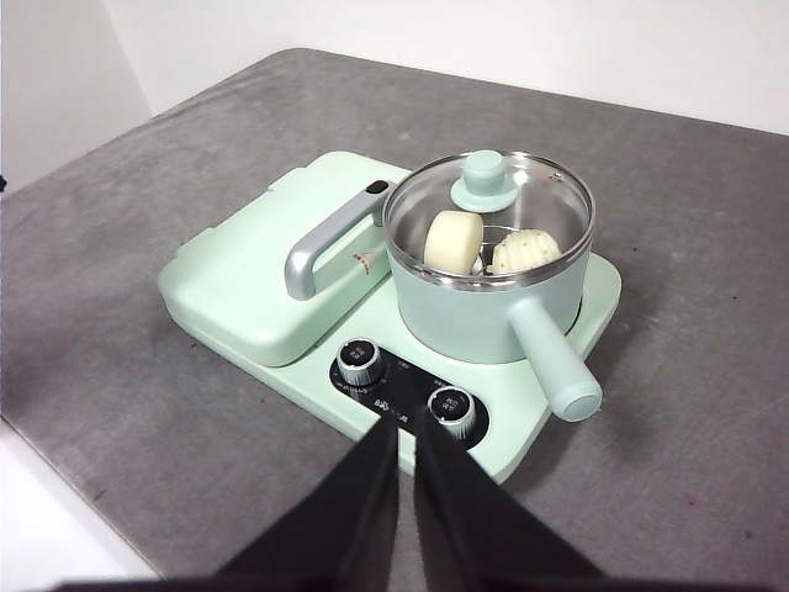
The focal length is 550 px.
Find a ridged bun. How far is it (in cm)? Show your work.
Position in the image: (527, 252)
Endpoints: (492, 259), (555, 240)
Apparent size = sqrt((555 - 492)^2 + (259 - 240)^2) = 66 px
True size ≈ 4.9 cm
Depth = focal length * true size / apparent size = 550 * 4.9 / 66 = 40.8 cm
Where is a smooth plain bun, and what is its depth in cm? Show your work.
Position in the image: (453, 239)
Endpoints: (426, 236), (479, 246)
Apparent size = sqrt((479 - 426)^2 + (246 - 236)^2) = 54 px
True size ≈ 4.3 cm
Depth = focal length * true size / apparent size = 550 * 4.3 / 54 = 43.8 cm
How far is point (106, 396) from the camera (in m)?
0.52
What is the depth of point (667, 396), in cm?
45.1
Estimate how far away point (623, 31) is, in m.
0.74
